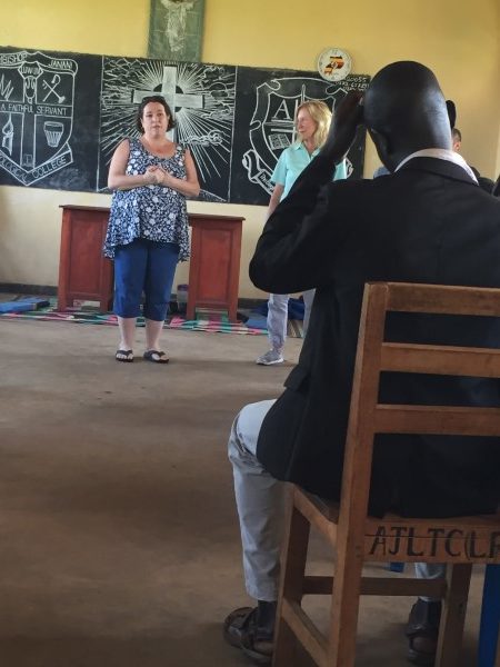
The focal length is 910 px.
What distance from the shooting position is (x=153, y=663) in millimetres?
1906

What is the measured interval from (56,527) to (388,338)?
1.44m

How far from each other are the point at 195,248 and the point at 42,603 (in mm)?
5507

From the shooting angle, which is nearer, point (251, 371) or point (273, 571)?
point (273, 571)

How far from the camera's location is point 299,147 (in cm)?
502

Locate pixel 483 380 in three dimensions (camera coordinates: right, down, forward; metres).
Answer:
(0.42, 0.08, 1.61)

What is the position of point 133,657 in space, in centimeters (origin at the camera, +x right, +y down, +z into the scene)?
(-25, 69, 192)

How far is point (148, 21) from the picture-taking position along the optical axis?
8.05 meters

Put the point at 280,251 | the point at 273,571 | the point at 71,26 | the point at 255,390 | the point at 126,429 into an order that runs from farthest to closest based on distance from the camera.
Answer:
the point at 71,26 → the point at 255,390 → the point at 126,429 → the point at 273,571 → the point at 280,251

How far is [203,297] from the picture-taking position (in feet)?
24.7

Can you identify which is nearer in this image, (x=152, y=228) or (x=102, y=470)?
(x=102, y=470)

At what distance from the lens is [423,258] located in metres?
1.56

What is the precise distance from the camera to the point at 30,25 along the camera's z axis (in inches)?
320

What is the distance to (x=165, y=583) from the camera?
7.55ft

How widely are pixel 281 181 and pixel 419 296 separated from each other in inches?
150

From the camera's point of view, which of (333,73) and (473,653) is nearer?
(473,653)

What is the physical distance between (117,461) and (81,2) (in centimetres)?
597

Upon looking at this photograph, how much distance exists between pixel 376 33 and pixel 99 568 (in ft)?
22.3

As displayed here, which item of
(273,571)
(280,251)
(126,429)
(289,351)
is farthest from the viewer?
(289,351)

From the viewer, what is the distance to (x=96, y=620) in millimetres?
2078

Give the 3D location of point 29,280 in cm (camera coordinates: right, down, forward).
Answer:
(-206, -49, 846)

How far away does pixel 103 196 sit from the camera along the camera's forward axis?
8305 millimetres

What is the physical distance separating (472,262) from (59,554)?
143cm
